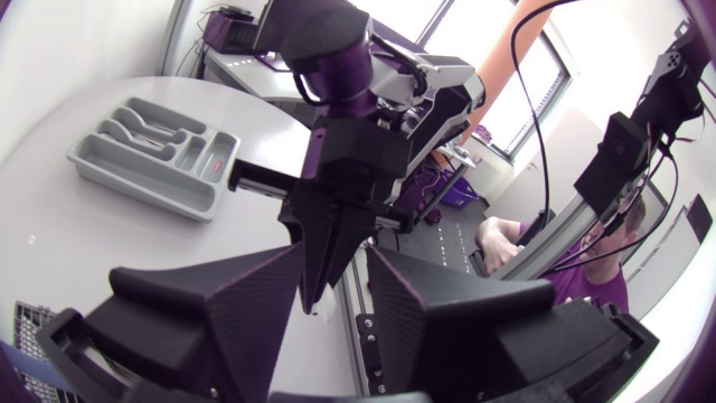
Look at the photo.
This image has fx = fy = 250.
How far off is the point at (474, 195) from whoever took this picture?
The point at (474, 195) sits about 2965 millimetres away.
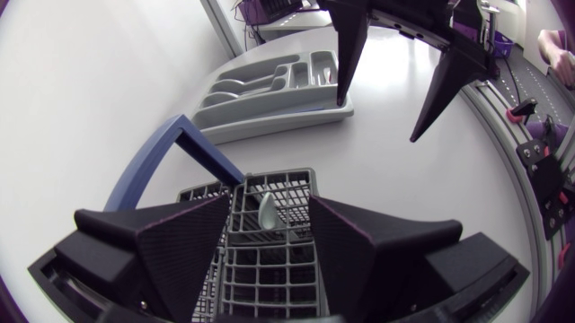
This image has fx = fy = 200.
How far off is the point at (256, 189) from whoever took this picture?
The point at (256, 189) sits about 174 millimetres away.
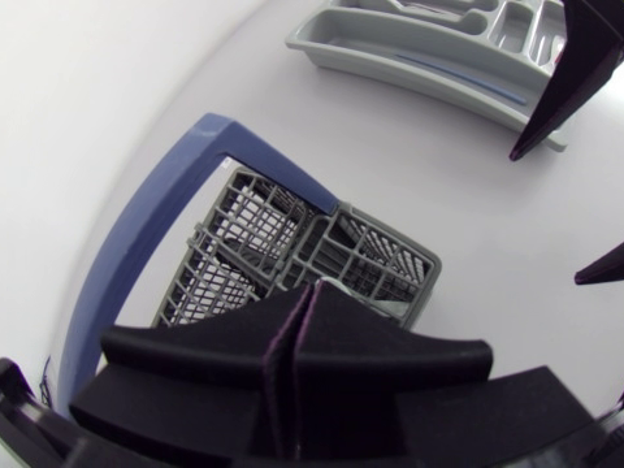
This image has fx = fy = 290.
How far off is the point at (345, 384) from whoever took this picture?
The point at (345, 384) sits about 45 millimetres away.
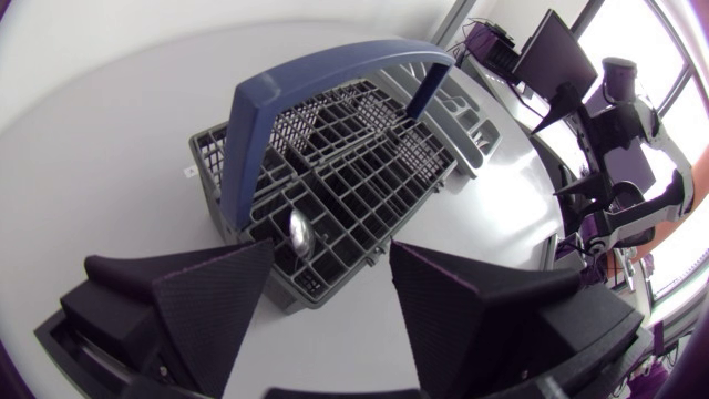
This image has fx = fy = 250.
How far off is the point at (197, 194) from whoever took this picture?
The point at (197, 194) sits about 257 millimetres away.
